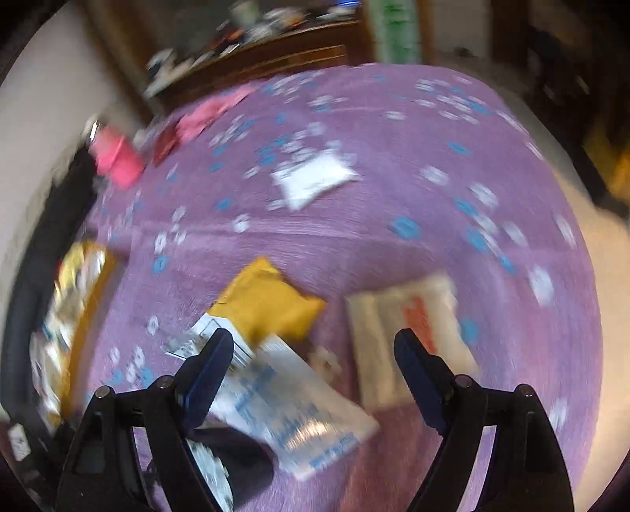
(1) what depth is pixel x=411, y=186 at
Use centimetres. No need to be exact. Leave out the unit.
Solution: 21
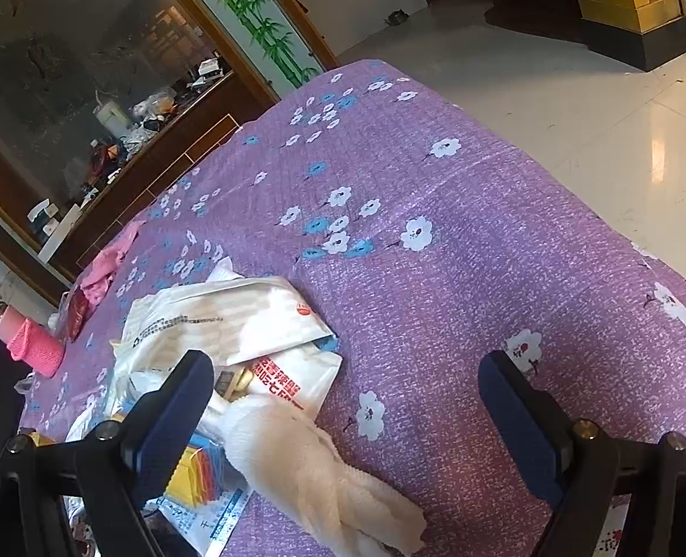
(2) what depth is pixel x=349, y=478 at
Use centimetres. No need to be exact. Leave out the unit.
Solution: 12
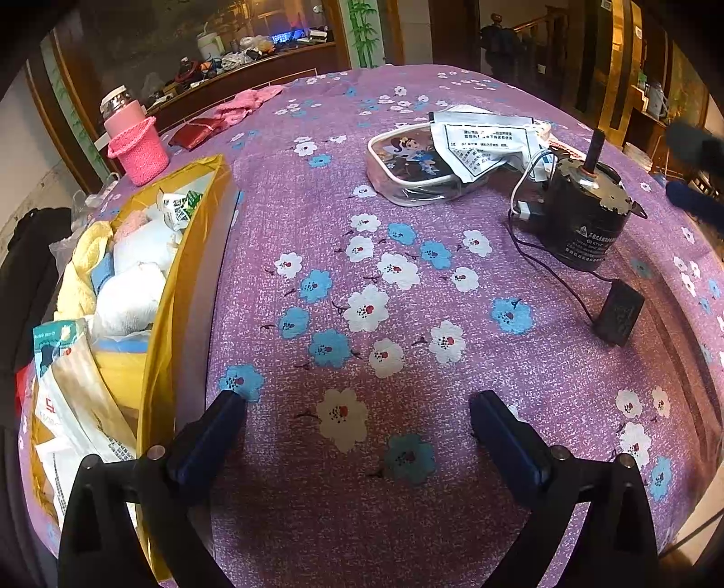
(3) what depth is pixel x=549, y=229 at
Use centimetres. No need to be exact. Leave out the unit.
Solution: 14
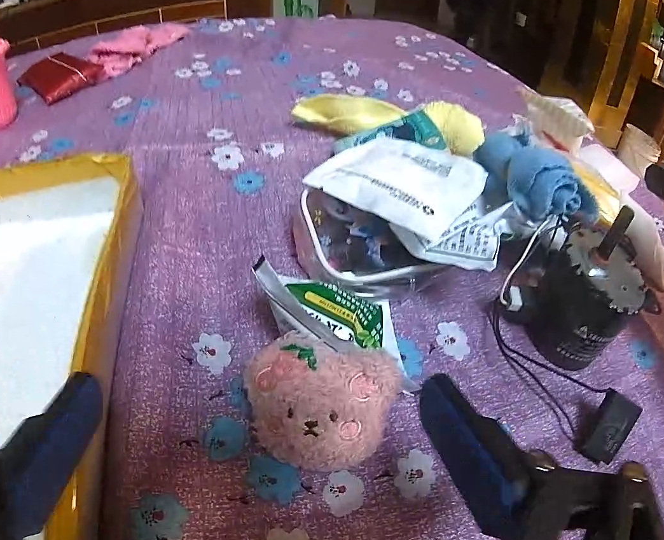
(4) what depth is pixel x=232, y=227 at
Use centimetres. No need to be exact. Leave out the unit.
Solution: 22
